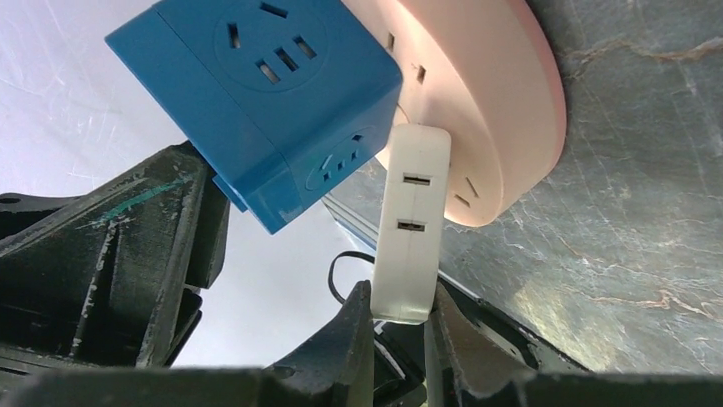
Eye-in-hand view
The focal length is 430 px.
Are you pointing at the white plug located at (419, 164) closely enough that the miss is under 30 mm? True or false? false
Determine if the end effector, advanced 10 mm along its pointing direction, would still be short of the blue cube adapter. True or false? true
Project the fingertip-to-white plug vector onto the approach axis: how long is it (mm)? Reply in plain English. 14 mm.
Find the left/right offset of the blue cube adapter relative to the tips of the gripper. (in mm) Reply in plain English. I'd say 37 mm to the left.
